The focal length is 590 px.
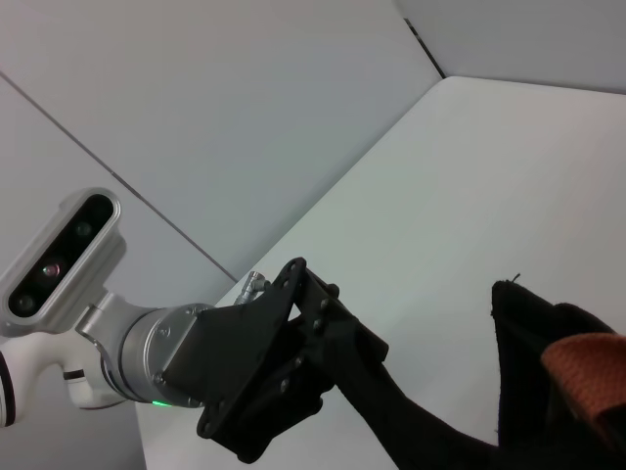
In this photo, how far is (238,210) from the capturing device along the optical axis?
0.799 metres

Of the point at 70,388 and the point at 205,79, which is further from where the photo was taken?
the point at 205,79

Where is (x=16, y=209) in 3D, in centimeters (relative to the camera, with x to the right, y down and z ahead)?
(-34.8, -3.1, 68.6)

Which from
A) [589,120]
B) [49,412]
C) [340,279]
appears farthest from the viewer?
[49,412]

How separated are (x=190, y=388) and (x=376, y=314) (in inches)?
13.31

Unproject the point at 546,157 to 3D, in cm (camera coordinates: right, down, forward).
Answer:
(21.9, -7.6, 57.8)

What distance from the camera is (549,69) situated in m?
0.649

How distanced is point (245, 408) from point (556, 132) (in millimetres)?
492

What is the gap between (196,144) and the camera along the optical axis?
0.747m

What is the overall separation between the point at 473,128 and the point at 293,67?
244 mm

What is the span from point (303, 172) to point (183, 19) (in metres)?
0.248

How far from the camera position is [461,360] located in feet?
1.539

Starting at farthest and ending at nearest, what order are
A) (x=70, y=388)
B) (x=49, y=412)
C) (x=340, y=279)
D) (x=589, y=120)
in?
1. (x=49, y=412)
2. (x=340, y=279)
3. (x=589, y=120)
4. (x=70, y=388)

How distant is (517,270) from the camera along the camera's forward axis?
49.6 cm

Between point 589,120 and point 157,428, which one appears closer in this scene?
point 589,120

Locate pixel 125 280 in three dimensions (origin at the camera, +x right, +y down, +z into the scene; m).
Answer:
(-0.249, 0.057, 0.764)

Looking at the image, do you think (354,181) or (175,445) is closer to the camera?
(175,445)

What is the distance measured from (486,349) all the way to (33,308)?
12.77 inches

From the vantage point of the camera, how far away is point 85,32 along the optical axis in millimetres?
659

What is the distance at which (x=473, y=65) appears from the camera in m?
0.768

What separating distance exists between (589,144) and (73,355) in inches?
18.81

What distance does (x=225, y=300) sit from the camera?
0.805 metres

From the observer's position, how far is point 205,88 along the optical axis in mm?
731
